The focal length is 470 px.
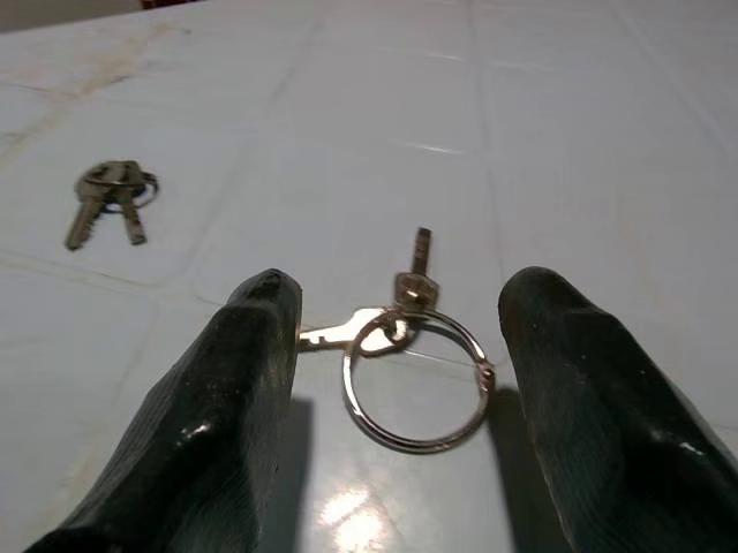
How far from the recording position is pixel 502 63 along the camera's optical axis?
28.8 cm

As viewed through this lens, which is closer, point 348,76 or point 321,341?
point 321,341

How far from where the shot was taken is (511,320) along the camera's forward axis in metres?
0.100

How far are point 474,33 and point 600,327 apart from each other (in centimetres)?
31.0

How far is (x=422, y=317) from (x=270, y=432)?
7.3 cm

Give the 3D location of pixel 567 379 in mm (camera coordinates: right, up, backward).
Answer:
(30, -16, -71)

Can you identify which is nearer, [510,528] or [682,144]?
[510,528]

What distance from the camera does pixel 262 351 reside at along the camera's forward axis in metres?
0.071

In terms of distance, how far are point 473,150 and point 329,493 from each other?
16.2cm

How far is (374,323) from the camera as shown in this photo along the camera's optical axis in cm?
14.0

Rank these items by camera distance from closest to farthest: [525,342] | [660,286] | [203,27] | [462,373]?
1. [525,342]
2. [462,373]
3. [660,286]
4. [203,27]

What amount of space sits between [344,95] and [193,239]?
5.06 inches

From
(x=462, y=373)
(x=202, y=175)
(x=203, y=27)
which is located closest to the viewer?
(x=462, y=373)

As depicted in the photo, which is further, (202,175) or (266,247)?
(202,175)

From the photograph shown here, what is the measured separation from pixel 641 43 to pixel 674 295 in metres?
0.254

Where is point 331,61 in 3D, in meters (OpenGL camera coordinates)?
(-0.024, 0.130, -0.281)

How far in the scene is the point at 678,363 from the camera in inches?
5.32

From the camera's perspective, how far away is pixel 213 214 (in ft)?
0.579

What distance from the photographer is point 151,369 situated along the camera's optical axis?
0.130 meters

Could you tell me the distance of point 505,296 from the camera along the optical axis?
10.5 cm

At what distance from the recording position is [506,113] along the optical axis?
24.2cm

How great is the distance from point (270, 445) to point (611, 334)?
57mm

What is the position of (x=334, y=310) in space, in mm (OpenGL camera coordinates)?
(-11, -11, -145)
